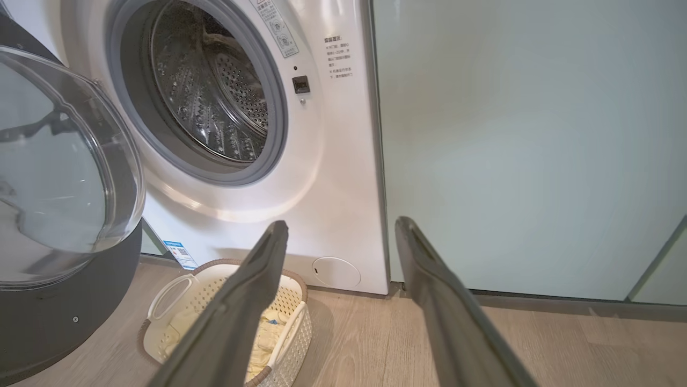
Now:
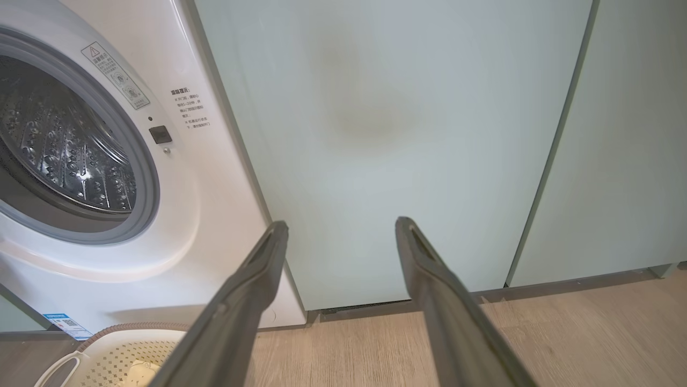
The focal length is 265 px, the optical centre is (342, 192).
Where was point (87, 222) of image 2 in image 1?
[215, 164]
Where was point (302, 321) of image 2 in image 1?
[384, 292]
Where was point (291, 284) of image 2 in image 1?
[384, 251]
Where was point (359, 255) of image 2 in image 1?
[466, 233]
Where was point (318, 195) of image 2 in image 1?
[440, 162]
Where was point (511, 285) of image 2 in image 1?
[634, 300]
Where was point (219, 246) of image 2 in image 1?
[328, 201]
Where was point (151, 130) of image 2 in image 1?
[294, 79]
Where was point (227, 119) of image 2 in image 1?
[370, 71]
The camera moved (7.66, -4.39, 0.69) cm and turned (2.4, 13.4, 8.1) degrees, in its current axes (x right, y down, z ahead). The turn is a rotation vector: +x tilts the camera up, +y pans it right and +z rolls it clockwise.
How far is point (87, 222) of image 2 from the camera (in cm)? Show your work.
Match in image 1: (215, 164)
Lens distortion: too large to triangulate
Estimated depth: about 46.0 cm
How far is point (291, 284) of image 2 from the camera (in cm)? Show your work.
Match in image 1: (384, 251)
Lens distortion: small
With the camera's turn undone = (384, 251) rotated by (-2.4, -13.4, -8.1) degrees = (331, 260)
Shift in x = 331 - 291 = 40 px
Pixels from centre = 331 - 342 = -11 px
Depth = (focal length * move right - pixels from centre * move ahead) / shift = (265 * 7.66 - (-11) * 0.69) / 40 = (2029.9 - (-7.59)) / 40 = 2037.49 / 40 = 50.9 cm
